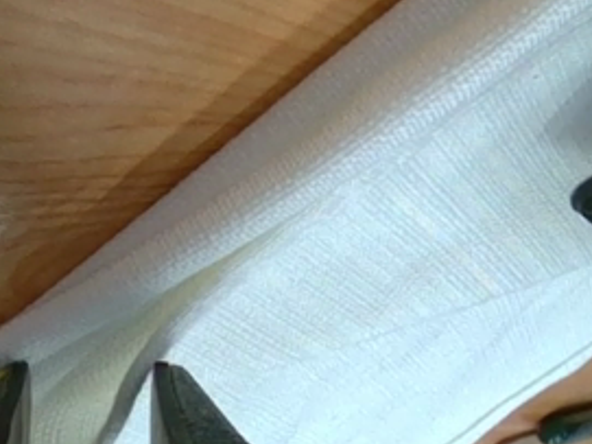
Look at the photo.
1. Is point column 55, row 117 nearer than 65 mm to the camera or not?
No.
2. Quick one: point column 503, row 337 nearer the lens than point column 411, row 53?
No.
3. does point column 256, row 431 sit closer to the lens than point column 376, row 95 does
No.
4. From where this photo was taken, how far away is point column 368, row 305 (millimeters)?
192 mm.
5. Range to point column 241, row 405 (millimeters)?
196 mm.
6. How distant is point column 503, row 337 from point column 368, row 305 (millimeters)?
85 mm.
